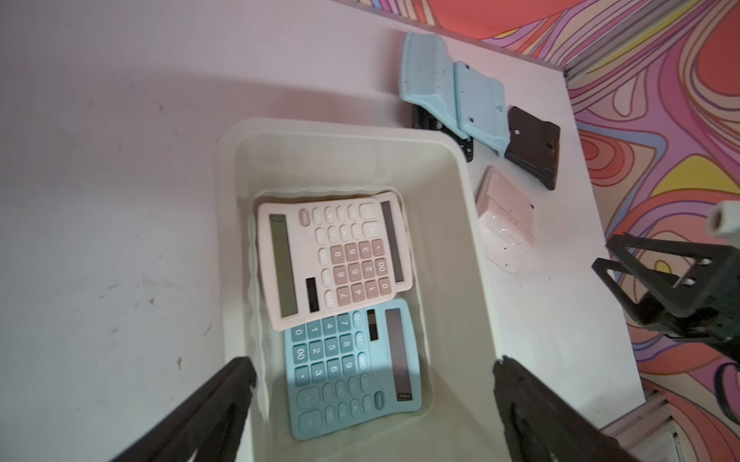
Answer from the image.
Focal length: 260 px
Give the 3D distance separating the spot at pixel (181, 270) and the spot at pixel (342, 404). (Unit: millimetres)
214 millimetres

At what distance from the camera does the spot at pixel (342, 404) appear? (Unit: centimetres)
27.5 centimetres

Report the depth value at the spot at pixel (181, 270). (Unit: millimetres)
268 millimetres

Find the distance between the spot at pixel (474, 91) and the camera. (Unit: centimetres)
42.0 centimetres

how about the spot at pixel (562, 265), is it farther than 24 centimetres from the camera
yes

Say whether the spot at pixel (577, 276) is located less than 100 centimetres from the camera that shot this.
yes

